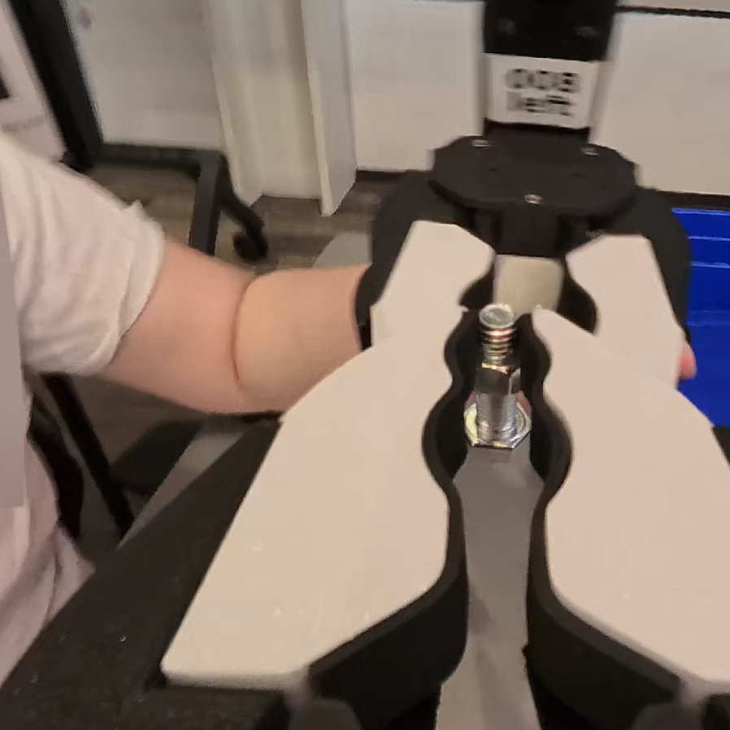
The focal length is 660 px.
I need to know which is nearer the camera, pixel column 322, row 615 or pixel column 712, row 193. pixel column 322, row 615
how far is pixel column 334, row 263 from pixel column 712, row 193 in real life About 2569 millimeters.
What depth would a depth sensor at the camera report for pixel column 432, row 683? 74 millimeters from the camera.
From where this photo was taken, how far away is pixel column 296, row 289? 444 millimeters, roughly.
